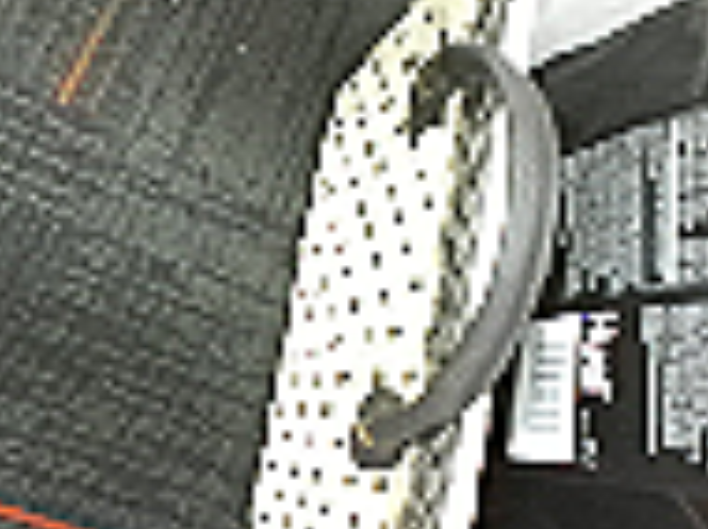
| farther from camera (point (11, 93) vs the basket near (361, 316)) | Point (11, 93) |
| additional distance point (585, 406) beyond point (443, 428) | 5.9 centimetres |
| point (667, 204) depth from viewpoint | 25.5 centimetres |
| point (175, 3) camera depth | 38.3 centimetres |
| camera-to-point (547, 450) distance | 26.3 centimetres |
